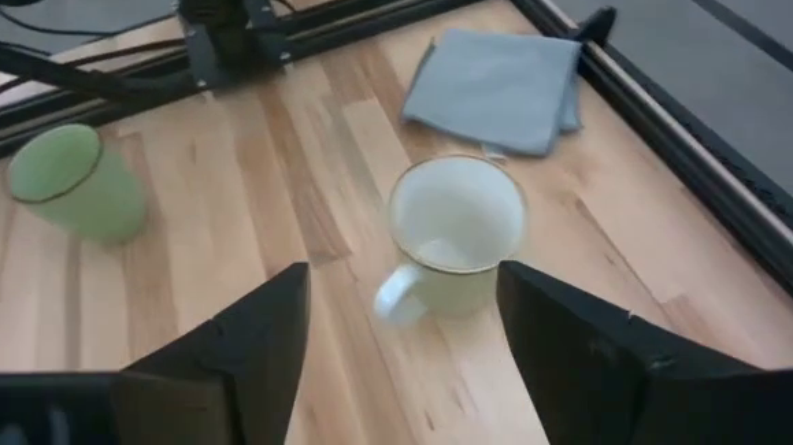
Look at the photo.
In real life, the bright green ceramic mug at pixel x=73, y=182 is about 12.3cm long.
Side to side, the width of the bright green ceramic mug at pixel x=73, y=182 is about 8.0cm.
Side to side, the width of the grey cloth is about 17.7cm.
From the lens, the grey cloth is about 49.1cm away.
